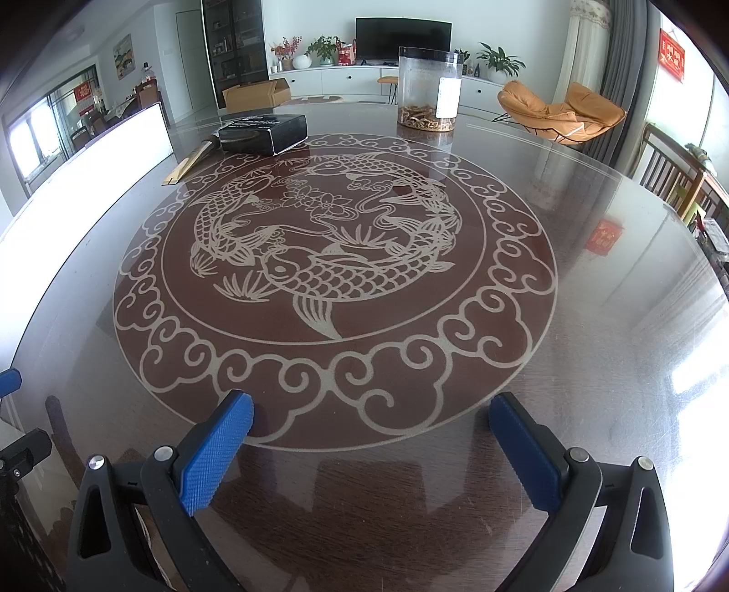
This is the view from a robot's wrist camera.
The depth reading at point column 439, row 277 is sixteen centimetres.
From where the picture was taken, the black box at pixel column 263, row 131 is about twenty-four centimetres away.
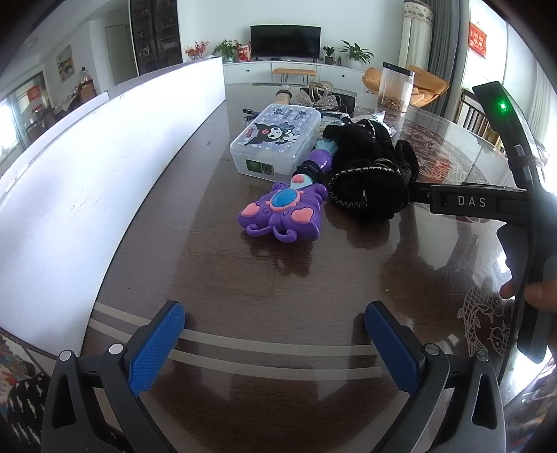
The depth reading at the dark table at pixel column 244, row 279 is fourteen centimetres.
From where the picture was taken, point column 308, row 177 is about seventeen centimetres away.
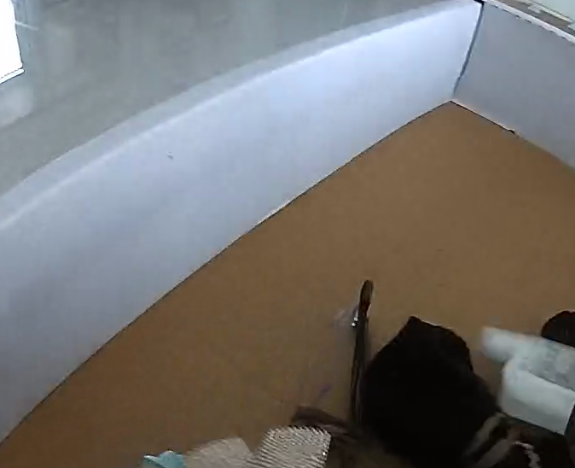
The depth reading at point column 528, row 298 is twenty-six centimetres.
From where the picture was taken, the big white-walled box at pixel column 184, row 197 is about twenty-three centimetres away.
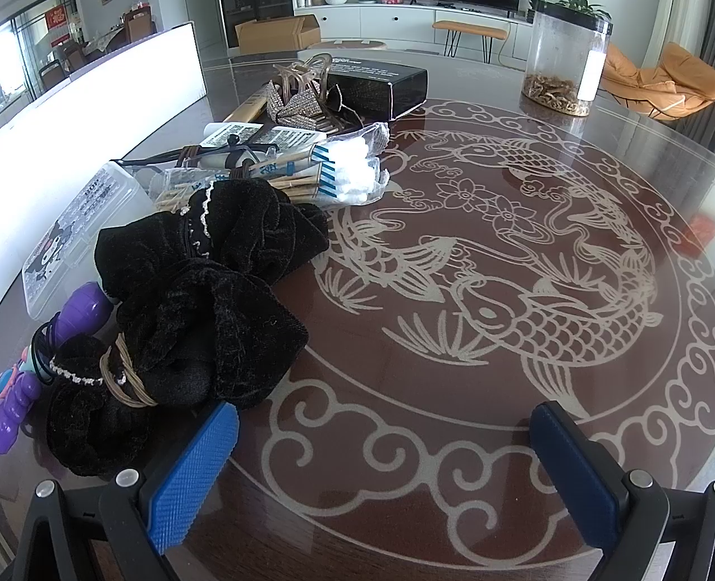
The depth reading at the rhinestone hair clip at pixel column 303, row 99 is twenty-two centimetres.
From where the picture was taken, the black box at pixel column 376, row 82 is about twenty-three centimetres away.
